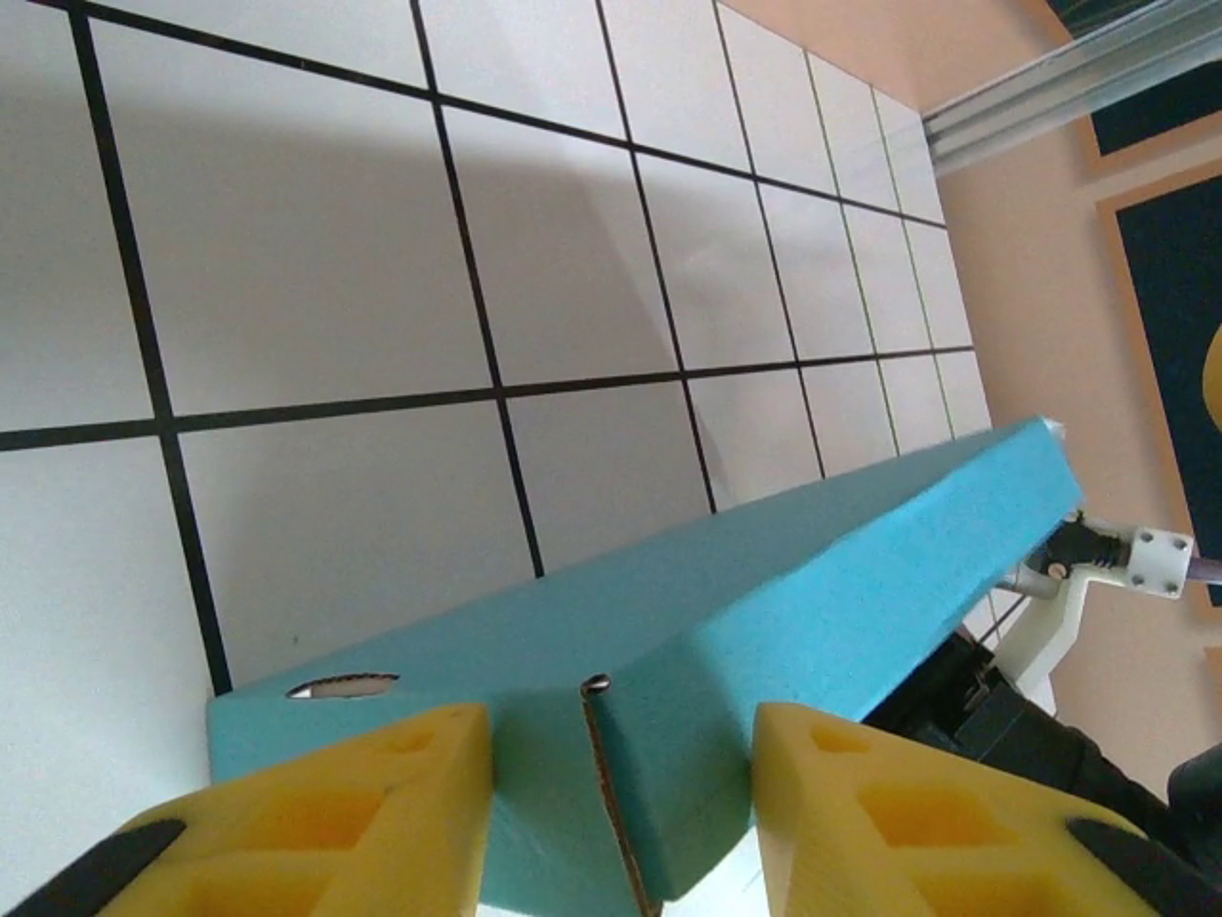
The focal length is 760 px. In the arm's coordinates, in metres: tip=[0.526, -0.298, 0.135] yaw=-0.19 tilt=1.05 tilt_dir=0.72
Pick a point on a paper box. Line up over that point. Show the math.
Paper box: at (808, 597)
Going straight down, the gripper lands at: (618, 737)
Error right in the image ≈ 0.033 m
Error up in the image ≈ 0.020 m
Image right, in the arm's axes = (cos(yaw), sin(yaw)) = (cos(-0.19), sin(-0.19)) = (0.982, -0.189)
Image up, in the arm's axes = (-sin(yaw), cos(yaw)) = (0.189, 0.982)
Move = error right × image right + error up × image up = 0.033 × (0.982, -0.189) + 0.020 × (0.189, 0.982) = (0.036, 0.013) m
New position = tip + move = (0.526, -0.298) + (0.036, 0.013) = (0.562, -0.285) m
Length of the move = √(0.036² + 0.013²) = 0.038 m
Lined up before the move (within 0.02 m)? 0.038 ≥ 0.02, so no
